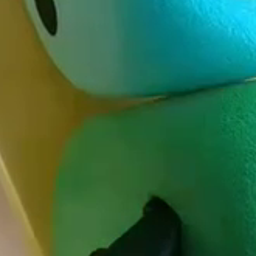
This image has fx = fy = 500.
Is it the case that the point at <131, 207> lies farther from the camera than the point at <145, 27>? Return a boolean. True
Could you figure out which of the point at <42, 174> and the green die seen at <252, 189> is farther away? The point at <42, 174>.
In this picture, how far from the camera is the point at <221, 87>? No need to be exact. 0.09 m.
